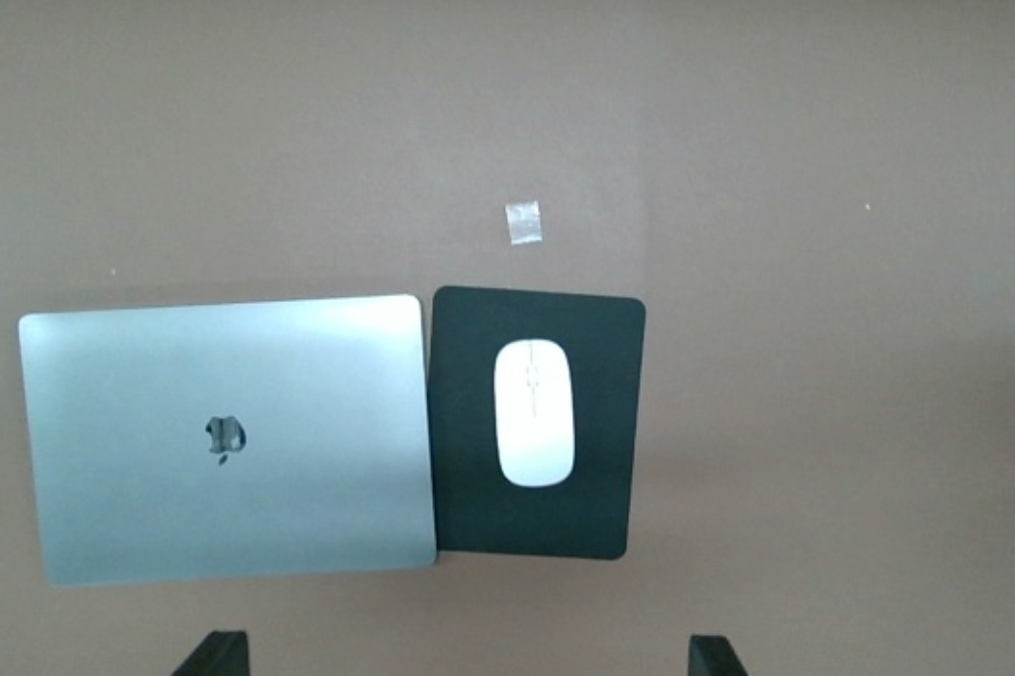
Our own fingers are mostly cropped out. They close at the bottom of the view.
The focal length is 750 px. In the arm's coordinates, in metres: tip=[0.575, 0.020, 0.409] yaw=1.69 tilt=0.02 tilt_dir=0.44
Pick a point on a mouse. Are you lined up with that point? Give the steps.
Mouse: pixel (535, 421)
Spot straight below the gripper: (501, 399)
Gap right in the picture ≈ 0.025 m
Gap up in the picture ≈ -0.016 m
Picture right, in the arm's axes = (cos(yaw), sin(yaw)) = (cos(1.69), sin(1.69)) = (-0.119, 0.993)
Picture up, in the arm's axes = (-sin(yaw), cos(yaw)) = (-0.993, -0.119)
Move = gap right × picture right + gap up × picture up = 0.025 × (-0.119, 0.993) + (-0.016) × (-0.993, -0.119) = (0.013, 0.027) m
New position = tip + move = (0.575, 0.020) + (0.013, 0.027) = (0.588, 0.047) m
Length of the move = √(0.013² + 0.027²) = 0.030 m
Lined up (within 0.02 m)? 0.030 ≥ 0.02, so no
